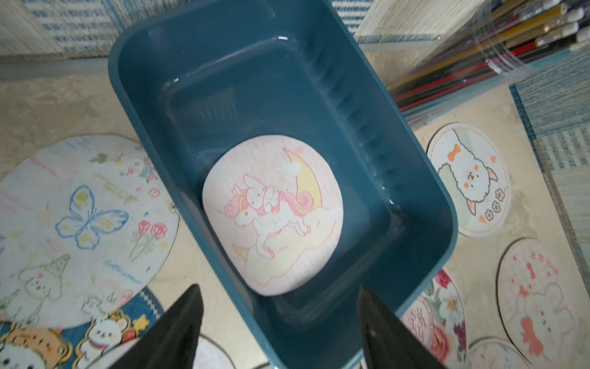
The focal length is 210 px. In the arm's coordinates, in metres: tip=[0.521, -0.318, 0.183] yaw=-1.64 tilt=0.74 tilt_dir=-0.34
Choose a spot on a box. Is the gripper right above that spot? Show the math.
Box: at (415, 160)
Where the gripper would land: (259, 261)
Gap right in the image ≈ 0.173 m
Gap up in the image ≈ 0.103 m
Image right, in the arm's axes = (cos(yaw), sin(yaw)) = (cos(-1.64), sin(-1.64)) = (-0.069, -0.998)
Image up, in the arm's axes = (-sin(yaw), cos(yaw)) = (0.998, -0.069)
Move = gap right * image right + gap up * image up = 0.173 * (-0.069, -0.998) + 0.103 * (0.998, -0.069) = (0.091, -0.180) m
Goal = tip + move = (0.521, -0.318) + (0.091, -0.180) = (0.612, -0.498) m
Distance to move = sqrt(0.091^2 + (-0.180)^2) = 0.202 m
Lined up (within 0.02 m)? 0.202 >= 0.02, so no
